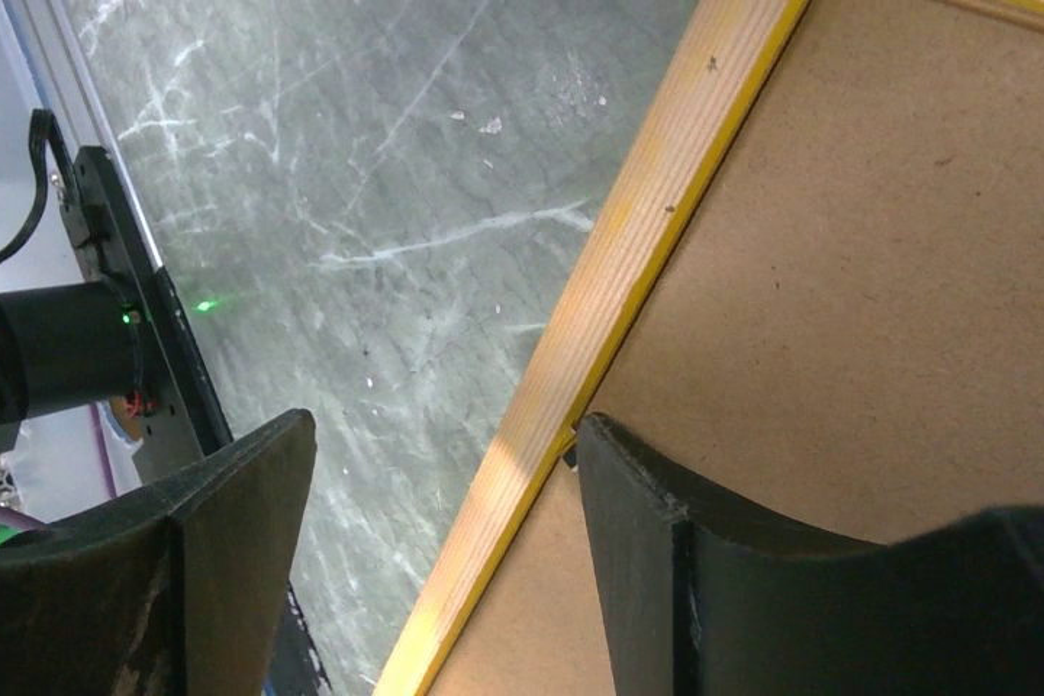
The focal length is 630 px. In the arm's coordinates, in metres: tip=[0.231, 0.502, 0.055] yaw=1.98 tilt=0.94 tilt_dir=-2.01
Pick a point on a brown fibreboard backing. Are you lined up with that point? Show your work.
Brown fibreboard backing: at (840, 370)
Going straight down, the gripper lands at: (512, 400)
Offset right in the image: about 0.074 m
Offset up in the image: about 0.020 m
Image right, in the arm's axes = (cos(yaw), sin(yaw)) = (cos(1.98), sin(1.98)) = (-0.398, 0.917)
Image up, in the arm's axes = (-sin(yaw), cos(yaw)) = (-0.917, -0.398)
Move = offset right * image right + offset up * image up = 0.074 * (-0.398, 0.917) + 0.020 * (-0.917, -0.398) = (-0.048, 0.060) m
Goal = tip + move = (0.231, 0.502) + (-0.048, 0.060) = (0.183, 0.562) m
Length of the move = sqrt((-0.048)^2 + 0.060^2) = 0.077 m
Lined up (within 0.02 m)? 0.077 >= 0.02, so no
